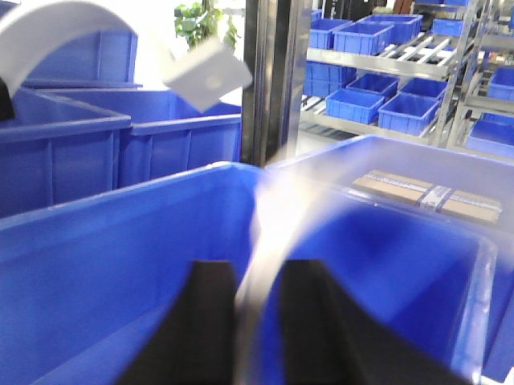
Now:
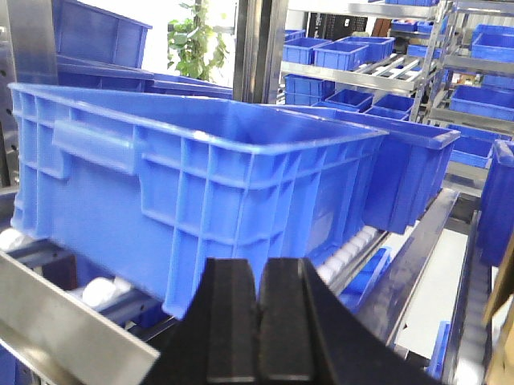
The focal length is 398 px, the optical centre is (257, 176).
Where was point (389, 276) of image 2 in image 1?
out of view
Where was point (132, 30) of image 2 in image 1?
[119, 37]
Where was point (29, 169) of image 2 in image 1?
out of view
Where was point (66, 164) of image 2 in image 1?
out of view
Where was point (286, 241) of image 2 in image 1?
out of view
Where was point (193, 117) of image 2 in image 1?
[179, 205]
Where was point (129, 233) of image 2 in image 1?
out of view
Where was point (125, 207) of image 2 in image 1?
out of view
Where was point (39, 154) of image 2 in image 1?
out of view
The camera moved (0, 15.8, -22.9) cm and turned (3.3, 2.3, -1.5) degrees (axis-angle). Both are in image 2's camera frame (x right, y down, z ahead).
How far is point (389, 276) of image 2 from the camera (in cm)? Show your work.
Match in image 1: out of view, so can't triangulate
Depth ≈ 47.2 cm
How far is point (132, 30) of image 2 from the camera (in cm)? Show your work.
Match in image 1: (119, 37)
Lens distortion: small
Without the rotation = (119, 37) rotated by (-3.3, -2.3, 1.5) degrees = (107, 57)
Disparity in y = 57 − 30 = 27 px
Pixels from centre = 57 − 176 = -119 px
Depth = (focal length × move down − pixels from centre × move ahead) / disparity = (398 × 15.8 − (-119) × (-22.9)) / 27 = (6288.4 − 2725.1) / 27 = 3563.3 / 27 = 132.0 cm
